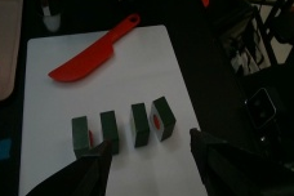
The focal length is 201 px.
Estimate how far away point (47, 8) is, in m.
0.35
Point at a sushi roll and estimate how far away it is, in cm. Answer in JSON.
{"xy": [110, 128], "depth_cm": 27.5}
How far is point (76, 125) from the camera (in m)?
0.27
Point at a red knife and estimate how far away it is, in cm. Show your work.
Position in the image: (97, 50)
Edges: (57, 81), (139, 23)
Size in pixels = √((139 − 57)² + (81 − 23)²) = 100 px
Real size ≈ 19.7 cm
Distance from the camera = focal length × real size / size in pixels = 201 × 19.7 / 100 = 39.6 cm
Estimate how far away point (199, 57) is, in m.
0.42
